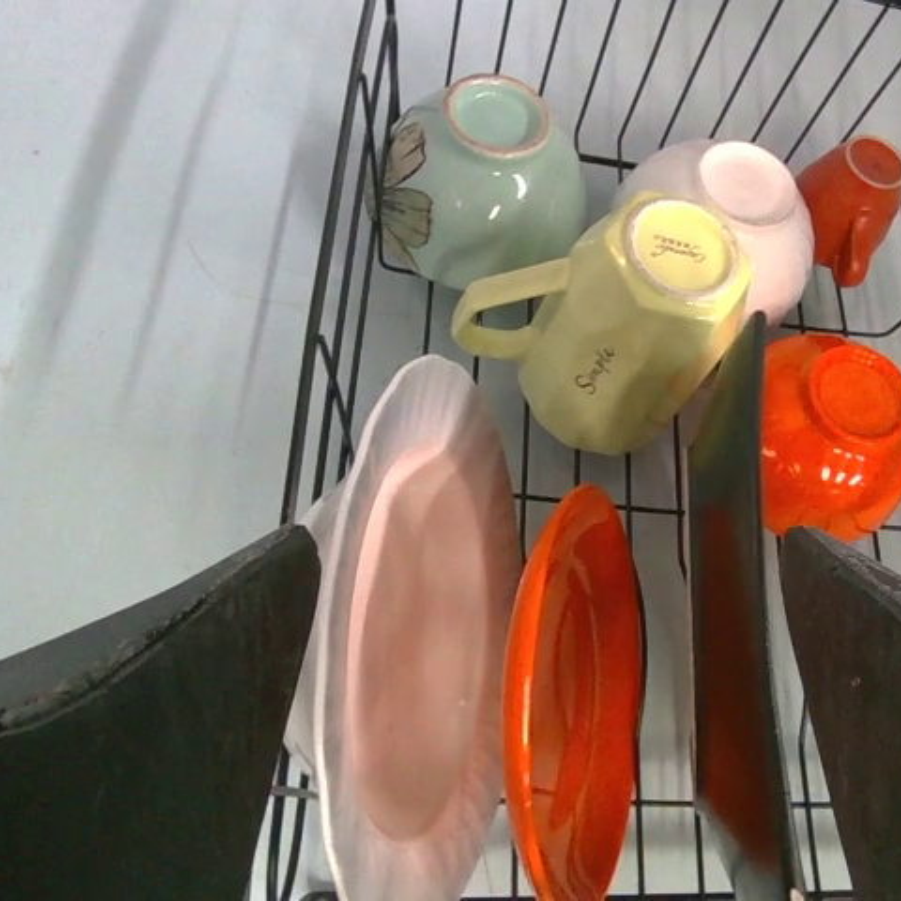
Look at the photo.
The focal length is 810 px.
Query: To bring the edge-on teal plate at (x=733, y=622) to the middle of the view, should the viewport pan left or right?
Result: Right.
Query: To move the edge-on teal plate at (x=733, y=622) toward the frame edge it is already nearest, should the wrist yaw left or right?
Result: Left.
